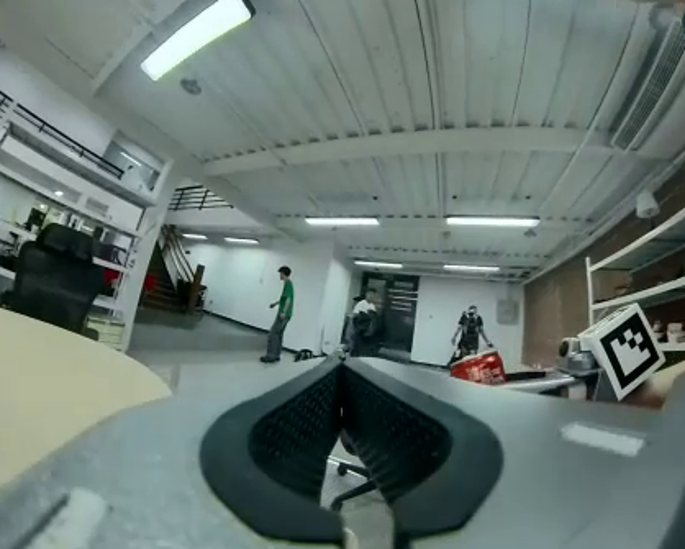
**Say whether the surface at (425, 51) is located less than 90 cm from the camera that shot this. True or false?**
False.

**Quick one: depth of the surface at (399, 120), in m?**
That's 2.003 m.

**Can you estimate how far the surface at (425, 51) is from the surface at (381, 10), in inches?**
Around 16.9 in, point to point.

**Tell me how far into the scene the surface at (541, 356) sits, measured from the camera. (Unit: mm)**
I'd say 4332 mm.

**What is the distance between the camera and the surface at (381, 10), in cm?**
Maybe 102.2 cm.

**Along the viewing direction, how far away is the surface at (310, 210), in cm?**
Maybe 443.4 cm.

